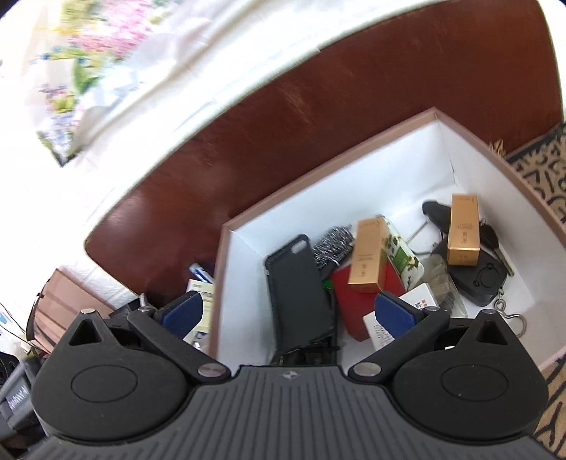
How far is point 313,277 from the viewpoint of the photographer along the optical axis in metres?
0.288

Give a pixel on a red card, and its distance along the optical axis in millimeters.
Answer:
[357, 301], 263 millimeters

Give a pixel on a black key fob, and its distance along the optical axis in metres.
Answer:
(481,280), 0.202 metres

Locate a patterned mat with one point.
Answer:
(545, 170)

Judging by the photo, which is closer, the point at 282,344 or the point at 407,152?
the point at 282,344

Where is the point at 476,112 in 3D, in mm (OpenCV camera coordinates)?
(237, -149, 252)

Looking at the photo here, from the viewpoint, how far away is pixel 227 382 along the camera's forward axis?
5.2cm

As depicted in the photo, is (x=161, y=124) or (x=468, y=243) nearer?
(x=468, y=243)

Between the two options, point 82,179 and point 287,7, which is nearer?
point 287,7

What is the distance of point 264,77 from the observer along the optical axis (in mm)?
258

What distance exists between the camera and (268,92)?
250 millimetres

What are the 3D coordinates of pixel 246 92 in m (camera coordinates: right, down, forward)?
(-0.047, -0.146, 0.254)

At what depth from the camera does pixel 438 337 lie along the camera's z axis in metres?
0.071

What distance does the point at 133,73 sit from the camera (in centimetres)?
22.7

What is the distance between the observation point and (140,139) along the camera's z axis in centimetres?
29.4

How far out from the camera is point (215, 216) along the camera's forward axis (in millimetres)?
347

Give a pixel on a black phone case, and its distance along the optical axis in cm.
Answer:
[301,287], 29.2 cm

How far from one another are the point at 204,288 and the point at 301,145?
8.77 inches

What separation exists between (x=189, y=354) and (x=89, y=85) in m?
0.340

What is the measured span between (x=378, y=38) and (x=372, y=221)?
0.664 feet

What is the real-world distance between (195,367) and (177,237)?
346 mm
